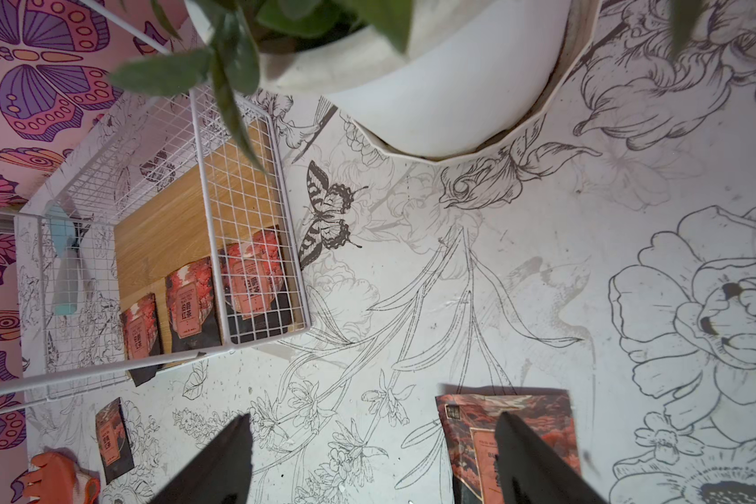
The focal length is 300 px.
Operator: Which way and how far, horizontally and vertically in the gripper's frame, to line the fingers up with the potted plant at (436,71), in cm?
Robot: It's 2.2 cm right and 9.7 cm up.
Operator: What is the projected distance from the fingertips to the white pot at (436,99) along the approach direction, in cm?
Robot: Around 7.9 cm to go.
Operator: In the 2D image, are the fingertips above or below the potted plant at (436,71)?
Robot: In the 2D image, the fingertips are below the potted plant at (436,71).
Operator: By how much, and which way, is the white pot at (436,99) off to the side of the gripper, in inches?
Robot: Approximately 1.0 in right.
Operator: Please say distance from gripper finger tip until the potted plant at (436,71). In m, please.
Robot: I estimate 0.118 m.
